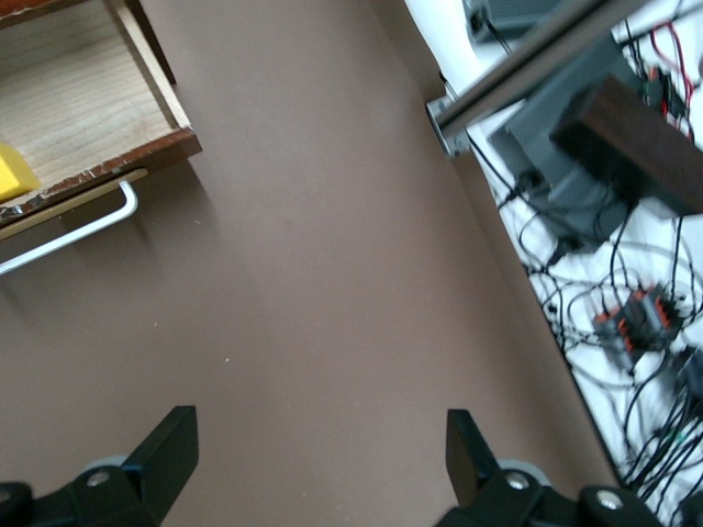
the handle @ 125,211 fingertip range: 14 inches.
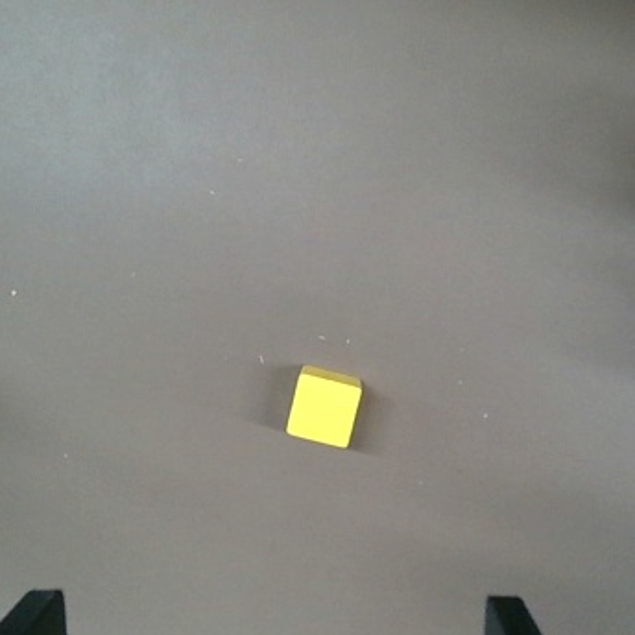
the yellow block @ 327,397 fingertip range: 15 inches.
